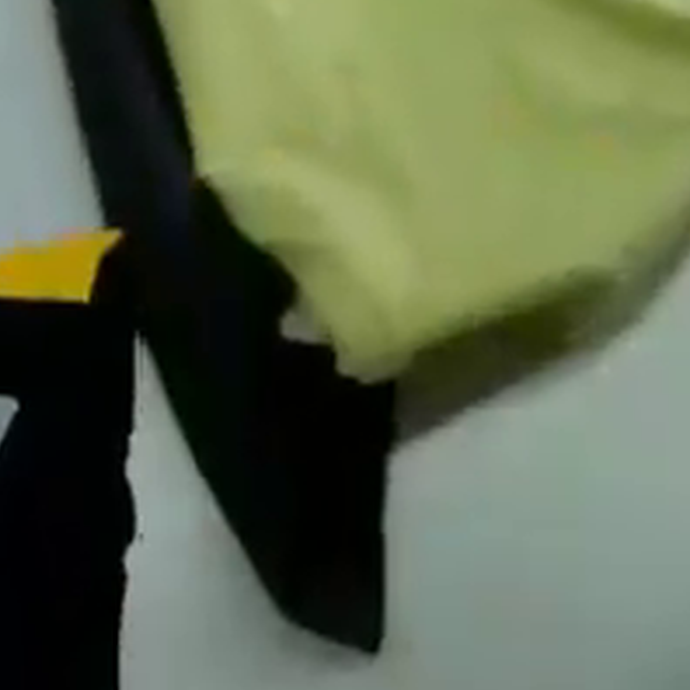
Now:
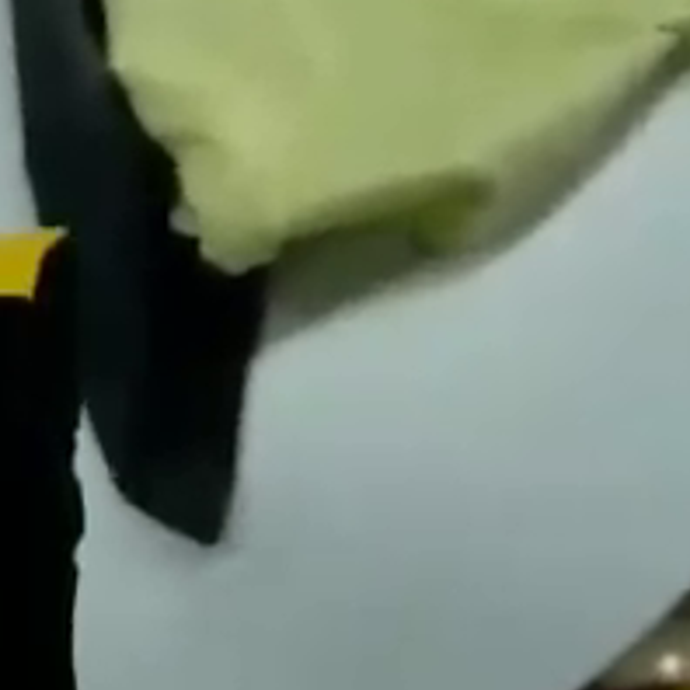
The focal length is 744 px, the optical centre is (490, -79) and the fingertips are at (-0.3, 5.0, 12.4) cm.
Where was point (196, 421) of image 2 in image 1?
[340, 538]
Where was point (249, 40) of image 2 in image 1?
[336, 138]
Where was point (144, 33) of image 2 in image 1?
[228, 132]
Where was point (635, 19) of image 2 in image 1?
out of view
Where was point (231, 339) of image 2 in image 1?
[362, 460]
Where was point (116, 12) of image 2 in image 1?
[196, 111]
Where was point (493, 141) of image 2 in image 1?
[588, 237]
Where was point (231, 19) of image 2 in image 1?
[315, 116]
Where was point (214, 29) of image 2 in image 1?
[299, 127]
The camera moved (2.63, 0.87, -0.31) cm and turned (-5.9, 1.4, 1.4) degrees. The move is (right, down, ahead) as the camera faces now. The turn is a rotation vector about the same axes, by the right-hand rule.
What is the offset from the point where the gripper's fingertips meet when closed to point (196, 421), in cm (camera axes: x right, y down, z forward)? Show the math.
Same point in image 1: (340, 538)
Lens distortion: too large to triangulate
Estimated depth ≈ 13.9 cm
Right of the camera ≈ -7.1 cm
Down from the camera ≈ 12.1 cm
From the fingertips = (right, down, depth) − fingertips = (-7.1, 12.1, 13.9) − (-0.3, 5.0, 12.4) = (-6.8, 7.1, 1.5) cm
If I closed now, would that point be between the fingertips? no
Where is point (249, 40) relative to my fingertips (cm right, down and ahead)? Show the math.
Same point in image 1: (336, 138)
Lens distortion: too large to triangulate
Estimated depth ≈ 24.3 cm
Right of the camera ≈ -8.3 cm
Down from the camera ≈ 4.1 cm
From the fingertips = (right, down, depth) − fingertips = (-8.3, 4.1, 24.3) − (-0.3, 5.0, 12.4) = (-8.0, -0.9, 11.9) cm
If I closed now, would that point be between the fingertips? no
